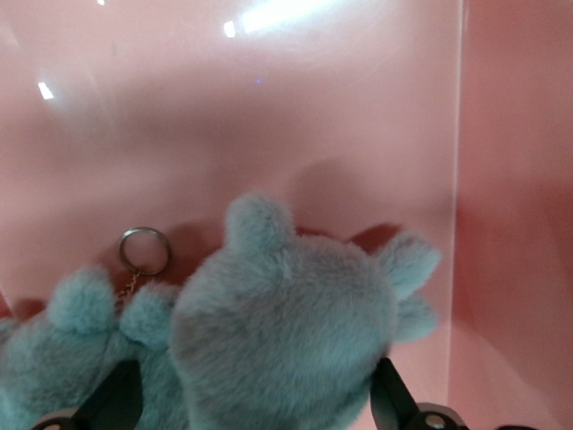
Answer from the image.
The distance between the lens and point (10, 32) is 142 millimeters.
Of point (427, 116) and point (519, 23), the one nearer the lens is point (519, 23).
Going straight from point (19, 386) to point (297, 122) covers 142 millimeters.
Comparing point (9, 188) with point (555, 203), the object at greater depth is point (9, 188).
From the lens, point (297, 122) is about 157 millimeters away.
